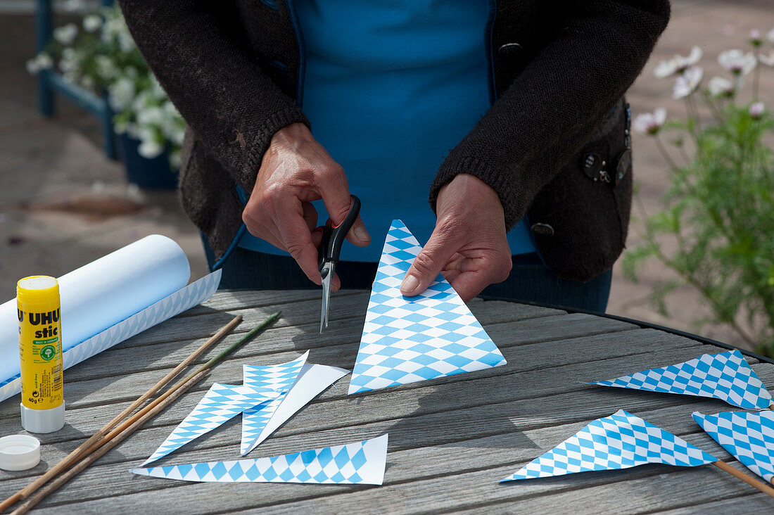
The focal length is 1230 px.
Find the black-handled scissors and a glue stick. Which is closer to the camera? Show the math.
Black-handled scissors: pixel (333, 252), depth ≈ 99.9 cm
Glue stick: pixel (41, 353), depth ≈ 88.5 cm
Compare the depths: 88.5 < 99.9
Closer to the camera: glue stick
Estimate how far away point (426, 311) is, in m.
0.954
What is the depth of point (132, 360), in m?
1.008
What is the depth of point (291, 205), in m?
0.992
